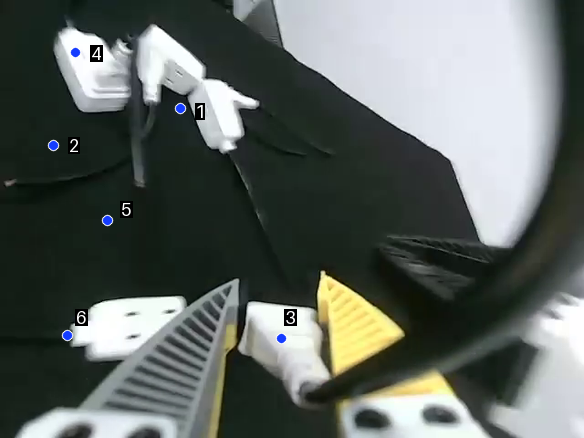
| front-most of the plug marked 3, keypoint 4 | the plug marked 3 |
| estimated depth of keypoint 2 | 242 millimetres |
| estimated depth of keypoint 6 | 210 millimetres |
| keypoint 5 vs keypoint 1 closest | keypoint 5 |
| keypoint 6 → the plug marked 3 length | 158 millimetres |
